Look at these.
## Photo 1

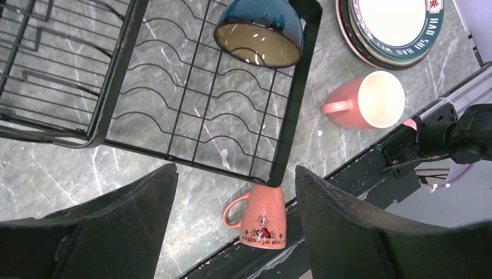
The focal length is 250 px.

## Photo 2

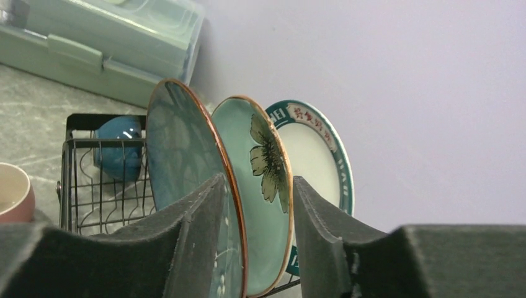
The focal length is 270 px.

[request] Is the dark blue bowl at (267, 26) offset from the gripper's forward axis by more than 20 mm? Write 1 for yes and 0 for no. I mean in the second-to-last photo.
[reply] 1
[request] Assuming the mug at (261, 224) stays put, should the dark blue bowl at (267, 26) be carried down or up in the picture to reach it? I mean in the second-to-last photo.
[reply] down
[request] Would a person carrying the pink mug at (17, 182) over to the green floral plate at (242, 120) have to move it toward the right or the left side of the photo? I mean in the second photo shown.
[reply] right
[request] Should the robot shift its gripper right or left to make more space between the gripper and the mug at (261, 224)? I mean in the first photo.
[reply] left
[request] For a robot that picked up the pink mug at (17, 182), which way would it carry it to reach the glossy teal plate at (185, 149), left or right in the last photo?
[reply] right
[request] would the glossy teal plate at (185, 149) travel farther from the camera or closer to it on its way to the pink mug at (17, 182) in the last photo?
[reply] farther
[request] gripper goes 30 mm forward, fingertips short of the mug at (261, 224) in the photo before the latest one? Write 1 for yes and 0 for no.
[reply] 1
